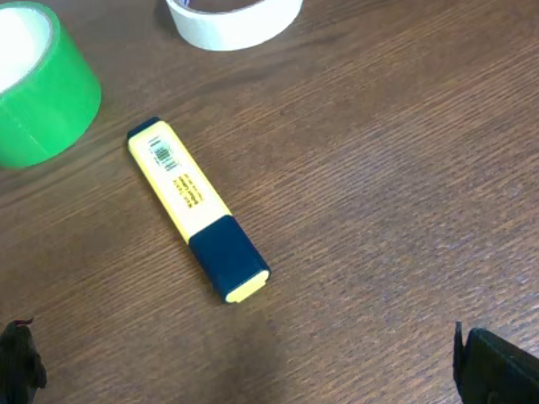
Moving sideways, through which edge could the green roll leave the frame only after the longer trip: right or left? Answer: right
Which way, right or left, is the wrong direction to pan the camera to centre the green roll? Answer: right
